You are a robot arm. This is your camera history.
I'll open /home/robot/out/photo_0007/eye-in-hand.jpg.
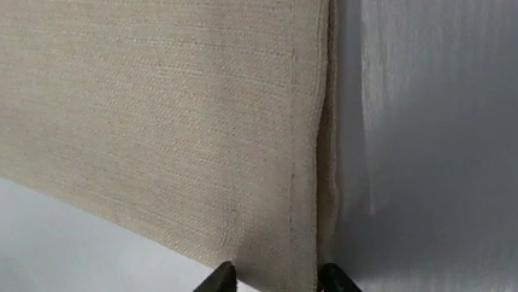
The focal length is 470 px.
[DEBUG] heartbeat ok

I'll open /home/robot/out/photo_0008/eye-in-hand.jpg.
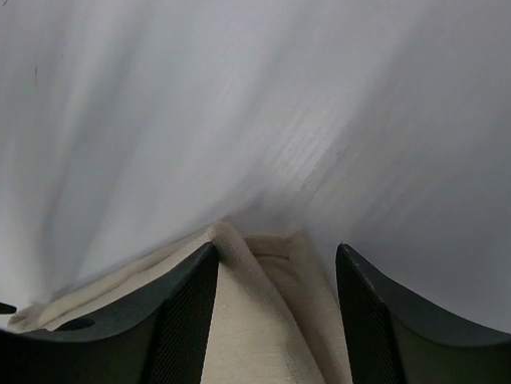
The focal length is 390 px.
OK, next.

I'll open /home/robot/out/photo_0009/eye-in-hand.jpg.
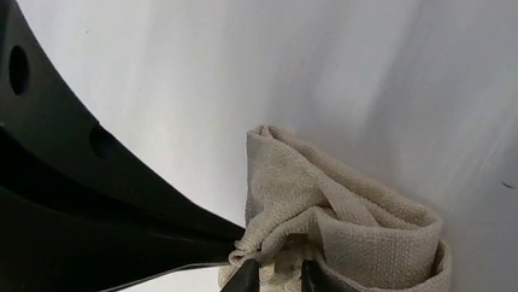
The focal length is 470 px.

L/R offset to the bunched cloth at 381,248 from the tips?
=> Right by 27 millimetres.
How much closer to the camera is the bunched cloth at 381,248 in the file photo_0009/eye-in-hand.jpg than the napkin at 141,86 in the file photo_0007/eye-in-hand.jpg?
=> 29 millimetres.
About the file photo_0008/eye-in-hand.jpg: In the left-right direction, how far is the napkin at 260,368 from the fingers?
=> Left by 6 millimetres.
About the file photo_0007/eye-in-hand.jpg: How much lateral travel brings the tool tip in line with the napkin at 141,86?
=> Left by 43 millimetres.
